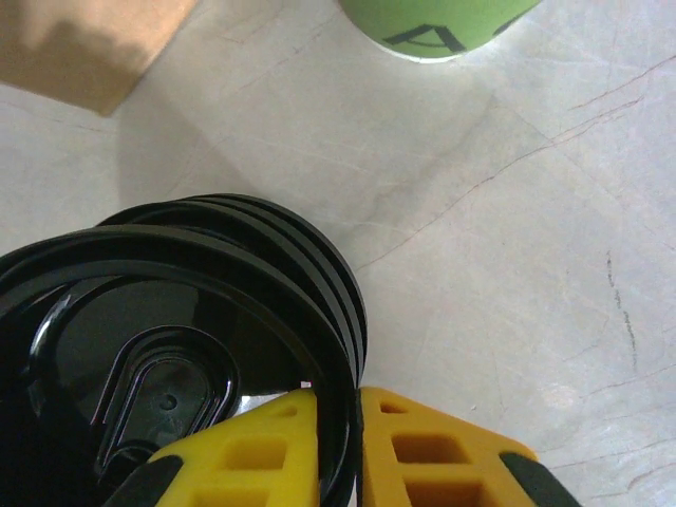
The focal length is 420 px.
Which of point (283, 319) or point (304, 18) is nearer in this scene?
point (283, 319)

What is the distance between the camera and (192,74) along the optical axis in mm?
145

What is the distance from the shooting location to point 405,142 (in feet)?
0.468

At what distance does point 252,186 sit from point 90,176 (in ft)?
0.203

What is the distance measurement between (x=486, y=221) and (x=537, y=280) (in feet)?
0.092

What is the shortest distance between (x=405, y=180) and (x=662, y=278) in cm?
9.6

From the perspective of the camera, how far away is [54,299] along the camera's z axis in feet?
0.309

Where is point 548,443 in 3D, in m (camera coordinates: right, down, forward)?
(0.081, 0.071, 0.155)

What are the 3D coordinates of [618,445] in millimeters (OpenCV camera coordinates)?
(106, 71, 153)

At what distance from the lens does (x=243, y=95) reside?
0.145m

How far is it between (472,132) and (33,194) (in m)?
0.163

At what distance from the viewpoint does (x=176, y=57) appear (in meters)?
0.144

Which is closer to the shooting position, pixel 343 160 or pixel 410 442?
pixel 410 442

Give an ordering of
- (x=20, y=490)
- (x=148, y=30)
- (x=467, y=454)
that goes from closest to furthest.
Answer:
(x=467, y=454), (x=20, y=490), (x=148, y=30)

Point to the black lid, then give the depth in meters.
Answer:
[180,306], 0.102 meters

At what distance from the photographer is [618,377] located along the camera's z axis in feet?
0.490

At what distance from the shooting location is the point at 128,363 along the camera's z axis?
0.334ft

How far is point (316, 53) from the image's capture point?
14.0 cm
